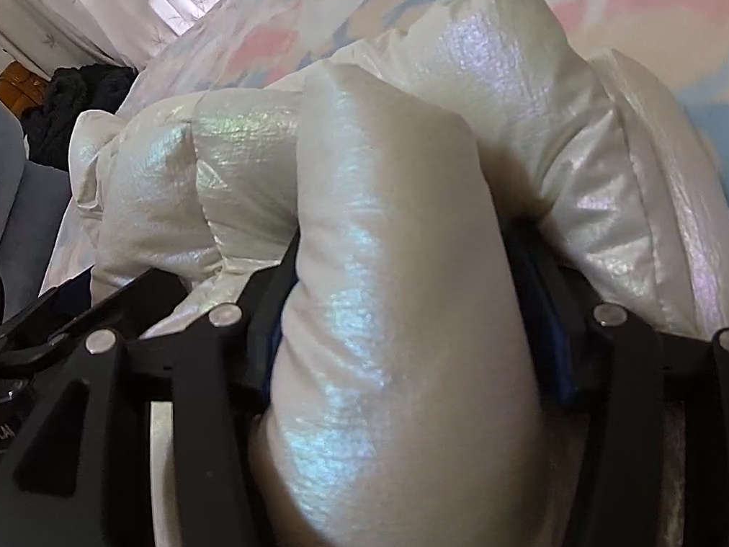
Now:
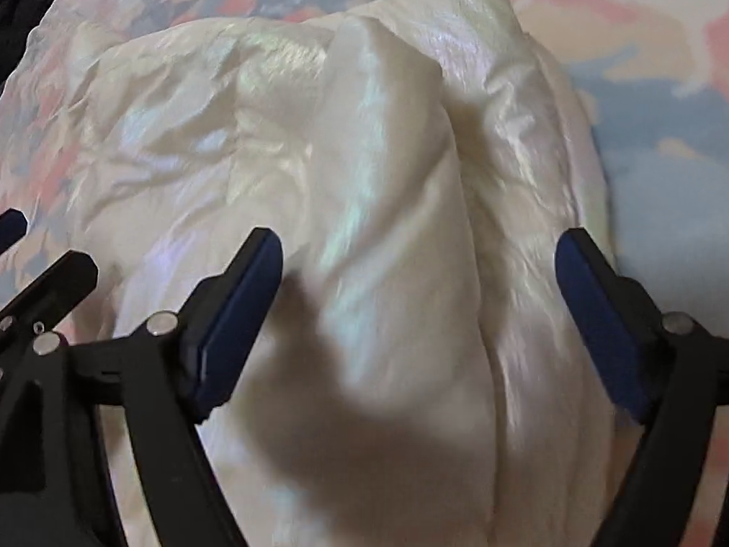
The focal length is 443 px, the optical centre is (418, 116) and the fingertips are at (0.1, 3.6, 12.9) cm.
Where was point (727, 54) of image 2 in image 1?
out of view
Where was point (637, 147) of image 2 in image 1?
out of view
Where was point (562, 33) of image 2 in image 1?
[655, 48]
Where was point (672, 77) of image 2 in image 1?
out of view
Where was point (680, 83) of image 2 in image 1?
out of view
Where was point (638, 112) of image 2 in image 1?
out of view
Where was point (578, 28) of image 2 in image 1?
[674, 36]
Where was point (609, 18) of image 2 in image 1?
[708, 12]
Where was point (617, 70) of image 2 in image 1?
out of view
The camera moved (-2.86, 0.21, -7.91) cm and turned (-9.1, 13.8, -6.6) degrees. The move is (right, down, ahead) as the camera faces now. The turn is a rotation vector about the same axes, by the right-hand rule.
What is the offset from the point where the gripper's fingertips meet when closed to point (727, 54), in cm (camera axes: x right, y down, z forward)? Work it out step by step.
In image 1: out of view, so can't triangulate
Depth by eye ≈ 20.2 cm
Right of the camera ≈ 17.2 cm
Down from the camera ≈ -3.5 cm
From the fingertips = (right, down, depth) − fingertips = (17.2, -3.5, 20.2) − (0.1, 3.6, 12.9) = (17.1, -7.1, 7.3) cm
Would the fingertips close on that exact spot? no
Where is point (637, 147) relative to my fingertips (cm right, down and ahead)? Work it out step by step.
In image 1: out of view, so can't triangulate
Depth by eye ≈ 20.0 cm
Right of the camera ≈ 10.8 cm
Down from the camera ≈ 1.5 cm
From the fingertips = (right, down, depth) − fingertips = (10.8, 1.5, 20.0) − (0.1, 3.6, 12.9) = (10.7, -2.1, 7.1) cm
Would the fingertips close on that exact spot? no
